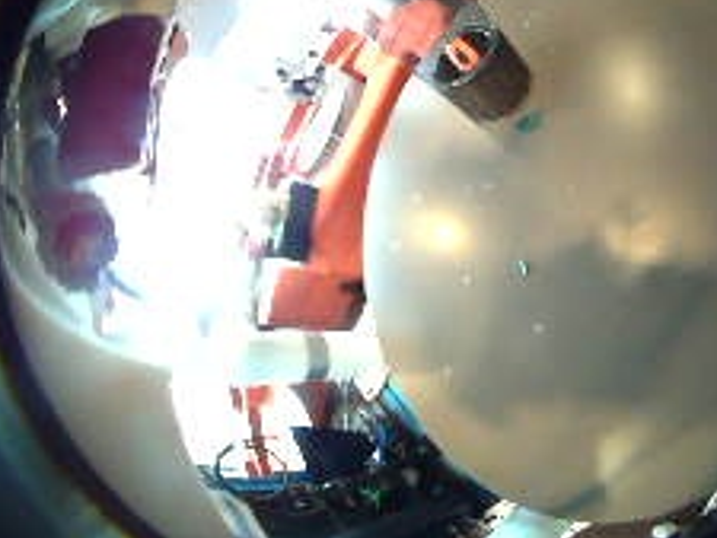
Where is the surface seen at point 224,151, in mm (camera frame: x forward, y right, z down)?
(4372, -2895, -2138)

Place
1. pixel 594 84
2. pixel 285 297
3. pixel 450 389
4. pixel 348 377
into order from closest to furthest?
pixel 594 84
pixel 450 389
pixel 348 377
pixel 285 297

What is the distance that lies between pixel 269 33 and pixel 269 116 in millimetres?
1708

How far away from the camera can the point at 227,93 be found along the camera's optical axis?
3753 millimetres

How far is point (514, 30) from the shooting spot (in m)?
0.19

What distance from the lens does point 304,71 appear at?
389.0cm

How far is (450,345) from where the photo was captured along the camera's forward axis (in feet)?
0.96

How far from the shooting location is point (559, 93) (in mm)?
156

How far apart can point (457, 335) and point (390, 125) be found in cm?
44.8

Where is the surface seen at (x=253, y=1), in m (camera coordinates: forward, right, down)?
(2.608, -2.545, -4.592)

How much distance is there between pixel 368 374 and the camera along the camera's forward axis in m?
0.54

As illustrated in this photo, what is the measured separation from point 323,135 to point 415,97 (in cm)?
176.8

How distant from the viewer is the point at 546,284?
19.2 centimetres

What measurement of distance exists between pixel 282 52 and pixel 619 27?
5541mm

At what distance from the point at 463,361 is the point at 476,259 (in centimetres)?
12.6

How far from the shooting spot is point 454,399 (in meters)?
0.28

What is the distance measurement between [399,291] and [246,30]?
220.32 inches

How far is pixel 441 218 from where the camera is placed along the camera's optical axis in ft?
1.05

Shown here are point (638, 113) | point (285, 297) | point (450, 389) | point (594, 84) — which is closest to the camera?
point (638, 113)

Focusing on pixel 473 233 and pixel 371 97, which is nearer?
pixel 473 233

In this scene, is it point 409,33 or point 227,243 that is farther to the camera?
point 227,243

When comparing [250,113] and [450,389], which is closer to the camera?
[450,389]

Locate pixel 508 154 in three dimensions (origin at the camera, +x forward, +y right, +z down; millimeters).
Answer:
(225, 179, -132)
